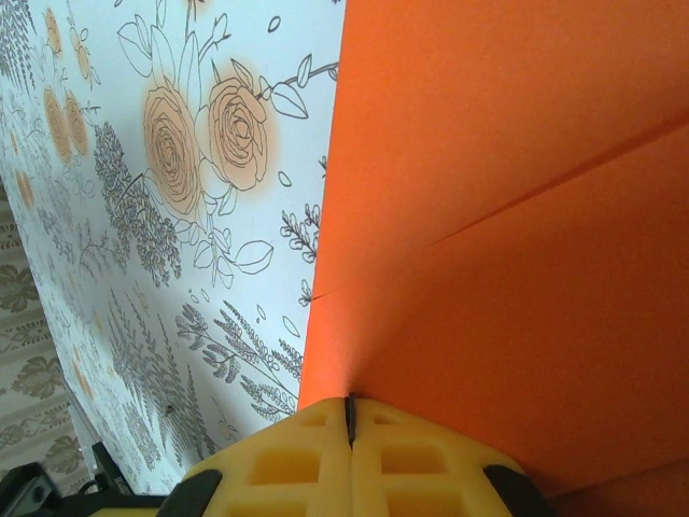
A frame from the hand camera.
How far is it from the surface at [310, 394] over to the surface at [392, 414], in cm?
3.1 cm
Find the real distance, not the image one, between the surface at [327, 494] and the surface at [486, 325]. Report lengths in cm.
3.3 cm
I'd like to know how much farther the surface at [129, 26] is than the surface at [392, 414] from where the camera is. Report lengths in cm.
4.7 cm
Quick one: the surface at [486, 325] or the surface at [310, 394], which is farther out from the camera?
The surface at [310, 394]
